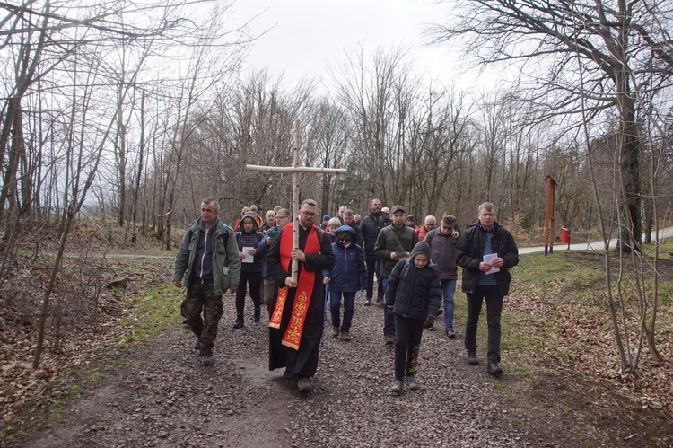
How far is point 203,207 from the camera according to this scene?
577 centimetres

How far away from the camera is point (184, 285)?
585cm

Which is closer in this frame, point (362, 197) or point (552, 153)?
point (552, 153)

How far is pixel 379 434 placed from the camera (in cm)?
424

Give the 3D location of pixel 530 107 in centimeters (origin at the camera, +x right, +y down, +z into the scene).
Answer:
(550, -331, 1291)

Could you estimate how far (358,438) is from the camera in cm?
415

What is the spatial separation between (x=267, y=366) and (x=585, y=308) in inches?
278

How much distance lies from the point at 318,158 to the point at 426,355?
30855 millimetres

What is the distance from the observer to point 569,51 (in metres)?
10.7

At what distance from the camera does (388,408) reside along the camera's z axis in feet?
15.7

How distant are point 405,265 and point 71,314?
5168mm

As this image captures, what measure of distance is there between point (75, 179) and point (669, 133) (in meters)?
7.38

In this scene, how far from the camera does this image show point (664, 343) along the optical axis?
23.2 feet

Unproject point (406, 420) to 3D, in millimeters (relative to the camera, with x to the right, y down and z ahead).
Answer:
(701, 1955, 4535)

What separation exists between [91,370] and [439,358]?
443cm

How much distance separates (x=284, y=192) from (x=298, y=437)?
945 inches

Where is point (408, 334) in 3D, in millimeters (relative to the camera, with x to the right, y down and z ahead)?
(831, 1269, 5242)

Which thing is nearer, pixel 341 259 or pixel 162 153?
pixel 341 259

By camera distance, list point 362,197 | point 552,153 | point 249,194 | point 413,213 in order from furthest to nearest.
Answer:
1. point 362,197
2. point 413,213
3. point 249,194
4. point 552,153

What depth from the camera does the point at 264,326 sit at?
7.86 metres

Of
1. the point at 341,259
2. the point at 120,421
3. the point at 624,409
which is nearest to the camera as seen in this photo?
the point at 120,421

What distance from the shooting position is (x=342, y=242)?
7727 millimetres

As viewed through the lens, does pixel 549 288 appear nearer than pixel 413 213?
Yes
